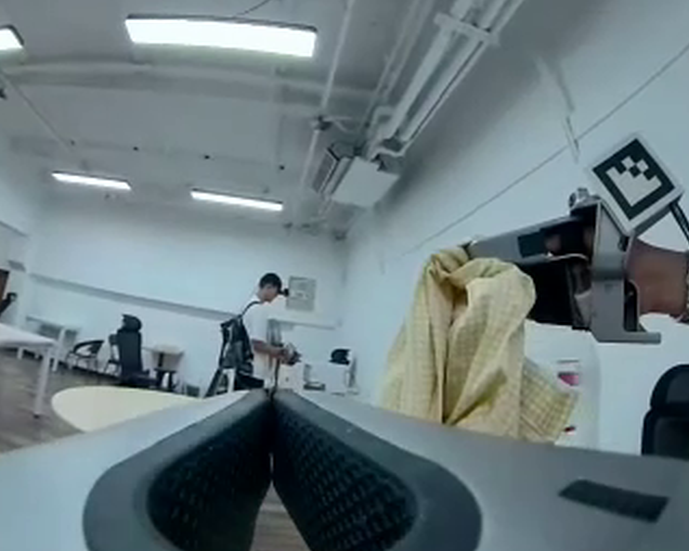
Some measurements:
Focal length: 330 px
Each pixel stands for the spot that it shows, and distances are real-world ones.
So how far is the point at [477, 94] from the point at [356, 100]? 1331 mm
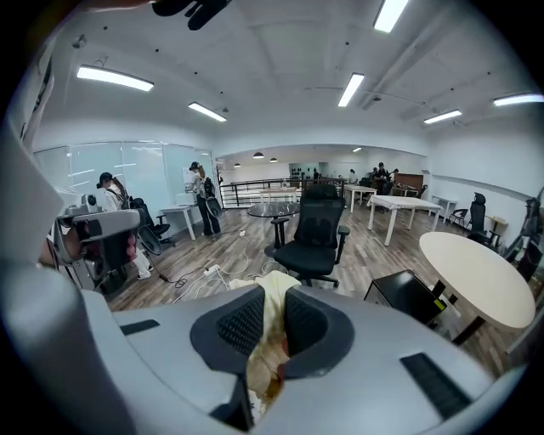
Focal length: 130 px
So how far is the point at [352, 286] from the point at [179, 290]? 2082 mm
